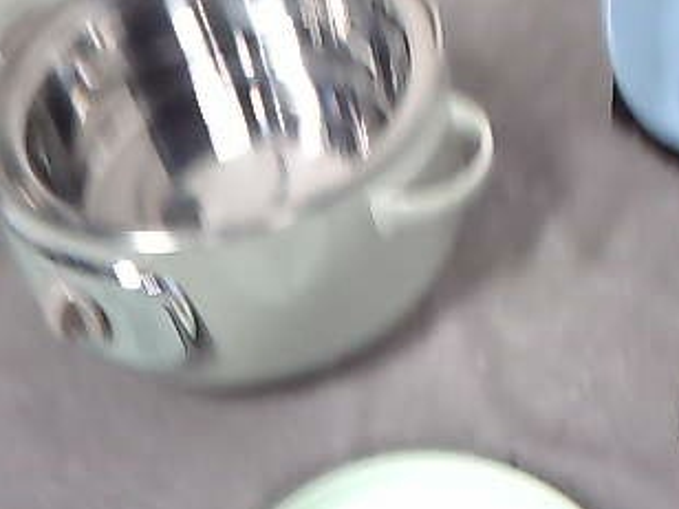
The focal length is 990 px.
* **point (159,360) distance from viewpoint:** 49 cm
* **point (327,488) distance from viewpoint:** 48 cm
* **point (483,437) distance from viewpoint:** 50 cm
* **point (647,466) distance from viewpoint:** 48 cm
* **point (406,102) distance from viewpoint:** 47 cm
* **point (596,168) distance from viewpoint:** 60 cm
